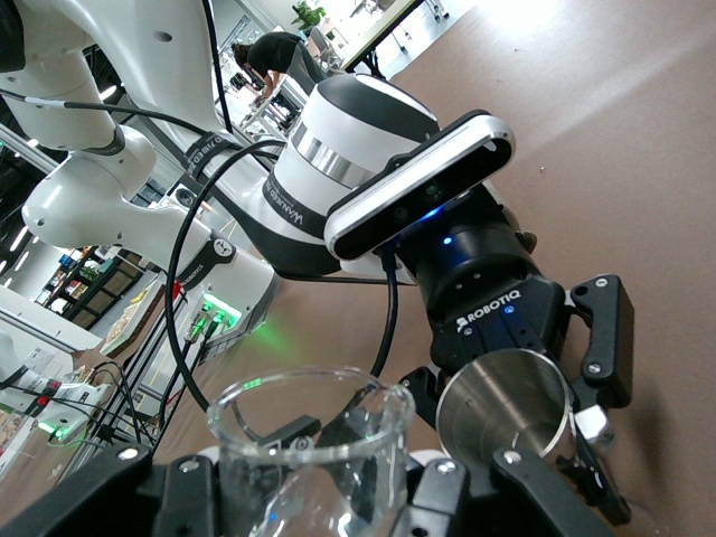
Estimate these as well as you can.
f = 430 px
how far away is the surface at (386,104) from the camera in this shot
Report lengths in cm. Around 25.6 centimeters.
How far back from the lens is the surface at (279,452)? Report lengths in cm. Around 10.3 centimeters.
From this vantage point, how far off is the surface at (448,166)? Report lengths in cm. Around 19.5 centimeters.
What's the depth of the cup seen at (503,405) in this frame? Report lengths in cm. Around 18.6 centimeters.
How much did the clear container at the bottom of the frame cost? I can't tell its price from a photo.
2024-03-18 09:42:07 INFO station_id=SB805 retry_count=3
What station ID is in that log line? The station ID is SB805.
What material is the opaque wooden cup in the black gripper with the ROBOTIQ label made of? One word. Metal
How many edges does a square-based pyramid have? Eight edges
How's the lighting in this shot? Bright indoor light, some glare
